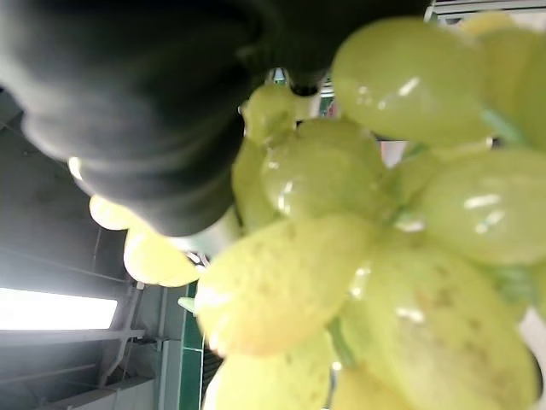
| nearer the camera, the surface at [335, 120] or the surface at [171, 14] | surface at [171, 14] |
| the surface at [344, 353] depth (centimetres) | 6 |
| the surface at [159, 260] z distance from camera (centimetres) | 10 |
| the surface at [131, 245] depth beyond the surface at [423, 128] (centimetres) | 4 |
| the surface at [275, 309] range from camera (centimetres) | 5 |
